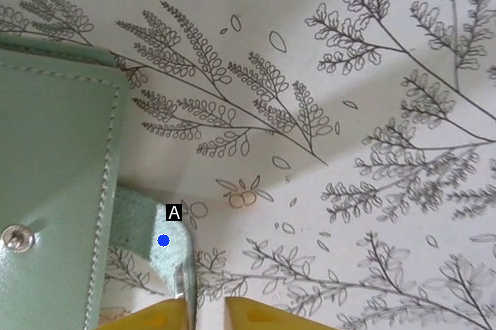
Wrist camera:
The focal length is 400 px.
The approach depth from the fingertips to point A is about 4.3 centimeters.
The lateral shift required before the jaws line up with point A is 1.4 centimeters to the left.
